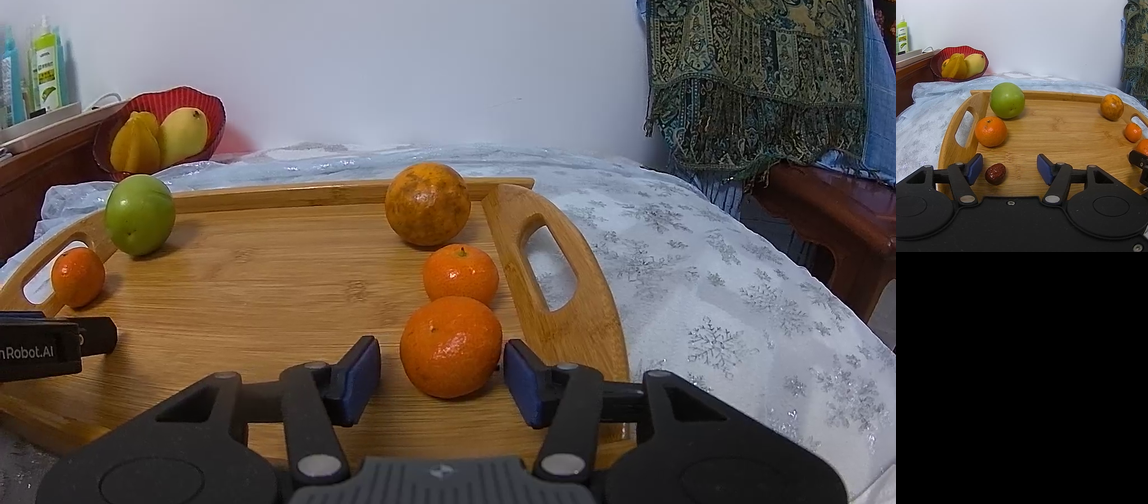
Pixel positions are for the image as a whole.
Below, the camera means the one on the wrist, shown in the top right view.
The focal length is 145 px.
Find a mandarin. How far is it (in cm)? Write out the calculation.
Location: (990, 131)
Endpoints: (975, 135), (1006, 128)
Size in the image = √((1006 - 975)² + (135 - 128)²) = 32 px
Actual size ≈ 4.2 cm
Depth = focal length · actual size / size in the image = 145 · 4.2 / 32 = 19.0 cm
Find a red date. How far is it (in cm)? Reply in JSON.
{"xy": [995, 173], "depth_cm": 14.0}
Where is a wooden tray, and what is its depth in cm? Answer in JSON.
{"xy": [1060, 136], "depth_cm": 21.3}
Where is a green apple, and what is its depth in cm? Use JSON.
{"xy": [1007, 103], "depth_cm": 21.7}
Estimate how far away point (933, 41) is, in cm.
55.0
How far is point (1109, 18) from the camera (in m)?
0.45
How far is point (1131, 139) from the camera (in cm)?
18.9
